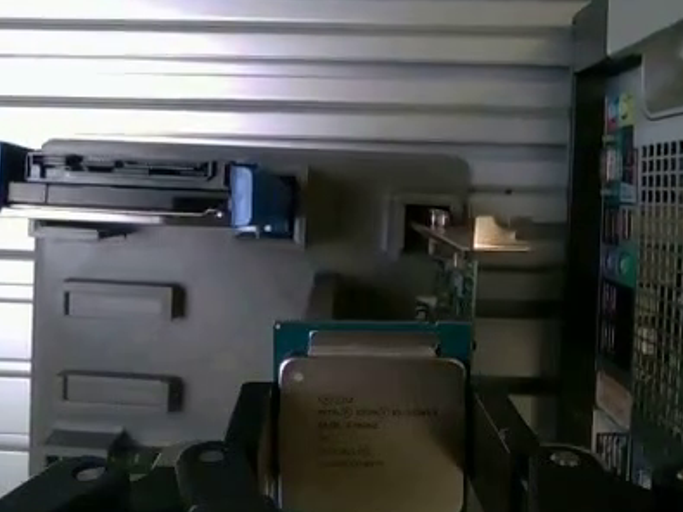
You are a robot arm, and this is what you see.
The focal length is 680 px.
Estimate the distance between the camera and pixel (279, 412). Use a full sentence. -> From the viewpoint of this photo, pixel (279, 412) is 14.8 cm away.
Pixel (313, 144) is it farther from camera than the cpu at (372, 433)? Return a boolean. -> True
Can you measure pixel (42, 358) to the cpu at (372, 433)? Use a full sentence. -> Measured in 3D, the distance from pixel (42, 358) to the cpu at (372, 433) is 25.3 cm.
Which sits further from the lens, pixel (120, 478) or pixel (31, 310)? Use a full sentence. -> Of pixel (31, 310) and pixel (120, 478), the one sitting further away is pixel (31, 310).
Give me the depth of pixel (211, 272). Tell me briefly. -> The camera depth at pixel (211, 272) is 34.1 cm.
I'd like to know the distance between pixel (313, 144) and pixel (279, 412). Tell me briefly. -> The distance from pixel (313, 144) to pixel (279, 412) is 21.4 cm.
